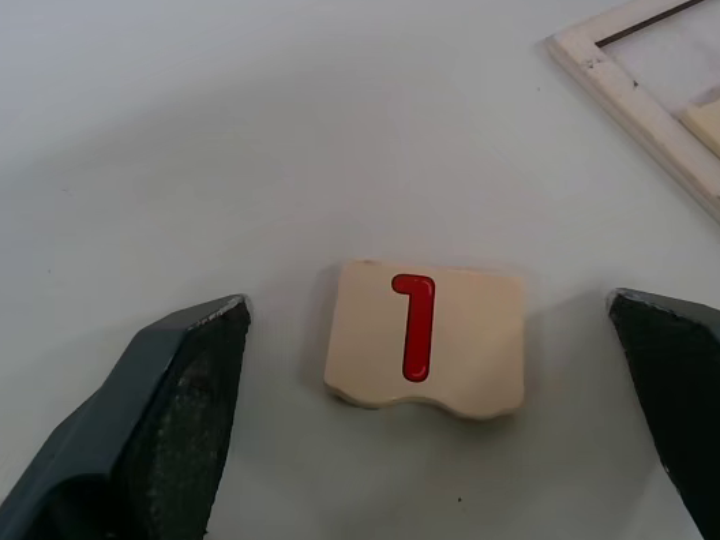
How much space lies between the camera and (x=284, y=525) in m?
0.087

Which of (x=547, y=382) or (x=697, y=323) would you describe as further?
(x=547, y=382)

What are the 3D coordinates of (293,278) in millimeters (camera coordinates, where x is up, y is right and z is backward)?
(-2, -13, -106)

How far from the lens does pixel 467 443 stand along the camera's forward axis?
3.62 inches

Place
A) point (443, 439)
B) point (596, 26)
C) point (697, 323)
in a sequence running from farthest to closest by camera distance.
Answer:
point (596, 26) → point (443, 439) → point (697, 323)

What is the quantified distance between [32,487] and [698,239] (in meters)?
0.117

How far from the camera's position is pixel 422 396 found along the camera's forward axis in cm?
9.4

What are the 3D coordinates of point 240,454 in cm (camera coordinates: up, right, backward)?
(-3.1, -2.0, -9.2)

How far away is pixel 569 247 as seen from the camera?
107 millimetres

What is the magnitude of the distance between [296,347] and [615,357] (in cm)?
5.9

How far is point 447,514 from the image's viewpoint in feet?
0.286

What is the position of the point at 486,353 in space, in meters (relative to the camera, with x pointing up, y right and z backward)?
(-0.015, 0.023, -0.097)

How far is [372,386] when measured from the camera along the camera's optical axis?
3.73 inches

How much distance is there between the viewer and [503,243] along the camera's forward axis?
0.353 ft

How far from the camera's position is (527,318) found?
101 millimetres

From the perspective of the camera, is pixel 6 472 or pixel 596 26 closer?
pixel 6 472

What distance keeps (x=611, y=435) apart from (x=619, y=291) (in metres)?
0.027

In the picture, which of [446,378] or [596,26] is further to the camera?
[596,26]

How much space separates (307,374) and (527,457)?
0.133 feet

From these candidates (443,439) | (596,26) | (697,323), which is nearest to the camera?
(697,323)

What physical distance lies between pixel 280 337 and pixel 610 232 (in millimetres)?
69

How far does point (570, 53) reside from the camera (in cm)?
12.8

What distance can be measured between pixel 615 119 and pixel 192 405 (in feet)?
0.350
